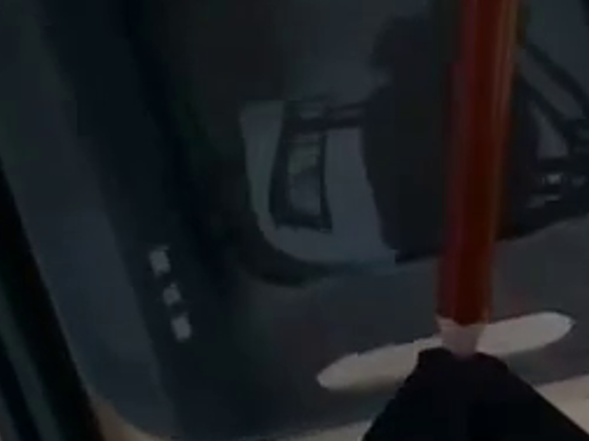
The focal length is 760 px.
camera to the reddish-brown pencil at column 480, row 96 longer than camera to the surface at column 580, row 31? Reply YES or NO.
NO

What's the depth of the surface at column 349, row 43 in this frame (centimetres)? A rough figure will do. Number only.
21

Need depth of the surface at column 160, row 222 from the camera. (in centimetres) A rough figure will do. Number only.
22

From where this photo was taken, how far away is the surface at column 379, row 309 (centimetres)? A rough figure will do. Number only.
23

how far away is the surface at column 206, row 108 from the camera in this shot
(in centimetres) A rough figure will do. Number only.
22

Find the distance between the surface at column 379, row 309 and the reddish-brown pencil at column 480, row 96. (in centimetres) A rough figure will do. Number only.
14

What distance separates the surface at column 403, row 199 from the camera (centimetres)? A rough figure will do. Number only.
22

